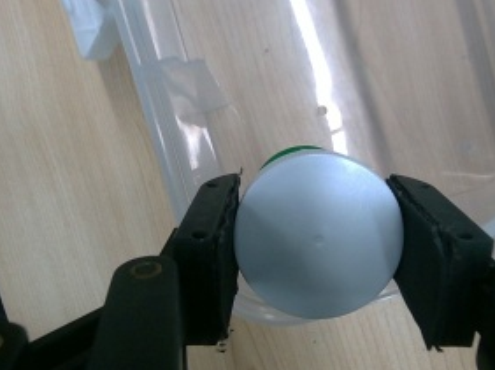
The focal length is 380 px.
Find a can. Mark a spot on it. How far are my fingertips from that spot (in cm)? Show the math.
Where the fingertips would meet: pixel (310, 202), depth ≈ 11.2 cm
Can: pixel (316, 241), depth ≈ 8.4 cm
Ahead = object depth − fingertip depth = 8.4 − 11.2 = -2.8 cm
Right of the fingertips ≈ -0.1 cm
Down from the fingertips ≈ 0.7 cm
Distance = √(ahead² + right² + down²) = √((-2.8)² + (-0.1)² + 0.7²) = 2.9 cm
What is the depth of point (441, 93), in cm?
23.2
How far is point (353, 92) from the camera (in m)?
0.231
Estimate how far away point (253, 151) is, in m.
0.230
